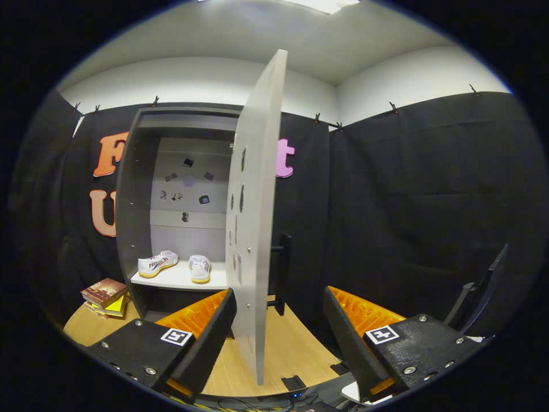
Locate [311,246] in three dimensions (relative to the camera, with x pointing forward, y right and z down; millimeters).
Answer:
(1171, 242, 299)

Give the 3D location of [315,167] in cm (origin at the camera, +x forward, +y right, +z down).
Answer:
(119.5, 27.2, -29.5)

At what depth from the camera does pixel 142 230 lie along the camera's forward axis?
0.58m

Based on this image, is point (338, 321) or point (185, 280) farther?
point (185, 280)

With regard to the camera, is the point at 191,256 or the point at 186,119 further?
the point at 191,256

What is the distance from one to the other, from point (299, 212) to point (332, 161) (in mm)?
478

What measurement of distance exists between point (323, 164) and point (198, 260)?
100.9 cm

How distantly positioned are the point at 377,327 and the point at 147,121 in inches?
26.93

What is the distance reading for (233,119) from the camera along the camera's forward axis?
1.706 ft

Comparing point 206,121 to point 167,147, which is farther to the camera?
point 167,147

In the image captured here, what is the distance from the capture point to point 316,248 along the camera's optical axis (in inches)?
46.34

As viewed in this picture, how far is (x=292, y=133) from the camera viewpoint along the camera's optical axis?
3.833 ft

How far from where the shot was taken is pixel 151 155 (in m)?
0.62

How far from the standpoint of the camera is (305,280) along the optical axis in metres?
1.16

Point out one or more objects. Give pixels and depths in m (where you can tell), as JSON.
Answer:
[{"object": "grey shoe cabinet", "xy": [140, 189], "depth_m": 0.554}, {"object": "cabinet door", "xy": [257, 212]}, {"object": "wooden table", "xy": [288, 349], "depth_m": 0.426}]

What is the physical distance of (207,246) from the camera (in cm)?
76.7

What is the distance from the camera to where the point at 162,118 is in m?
0.44

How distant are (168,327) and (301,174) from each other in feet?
3.84
